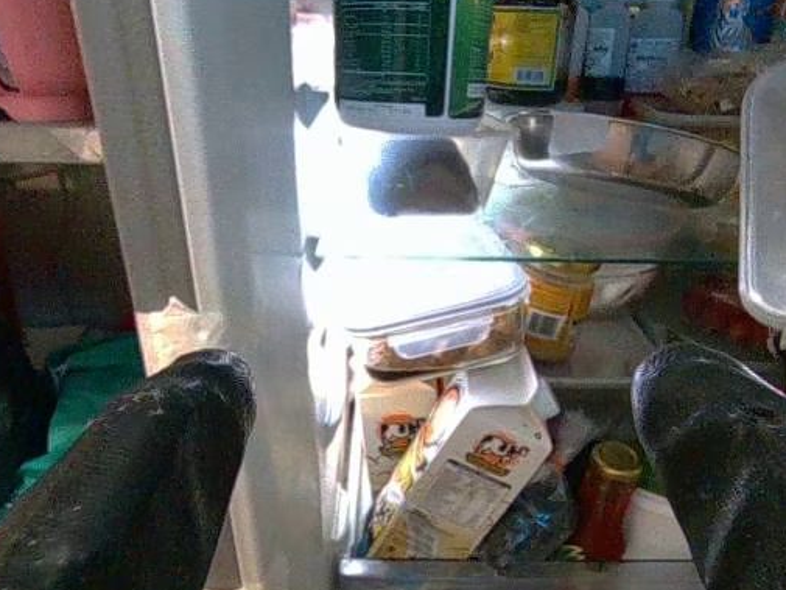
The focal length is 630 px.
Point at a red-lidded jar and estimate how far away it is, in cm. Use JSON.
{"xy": [612, 477], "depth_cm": 45.9}
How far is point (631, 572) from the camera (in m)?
0.490
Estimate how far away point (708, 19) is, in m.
0.528
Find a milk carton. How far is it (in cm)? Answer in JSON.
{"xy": [480, 446], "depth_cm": 43.4}
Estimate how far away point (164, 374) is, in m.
0.085
